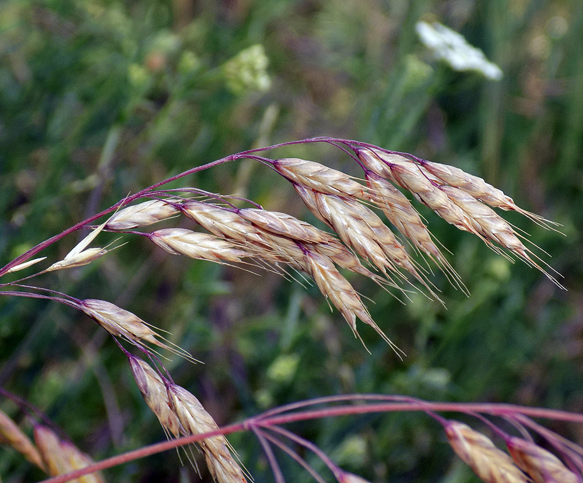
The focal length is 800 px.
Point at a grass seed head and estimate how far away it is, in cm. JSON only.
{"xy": [340, 293], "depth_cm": 11.2}
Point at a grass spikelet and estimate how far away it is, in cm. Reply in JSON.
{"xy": [479, 189], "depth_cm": 11.2}
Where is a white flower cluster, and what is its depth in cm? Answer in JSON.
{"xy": [456, 50], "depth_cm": 21.4}
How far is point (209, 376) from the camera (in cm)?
22.7
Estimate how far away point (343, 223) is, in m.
0.112
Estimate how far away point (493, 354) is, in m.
0.226
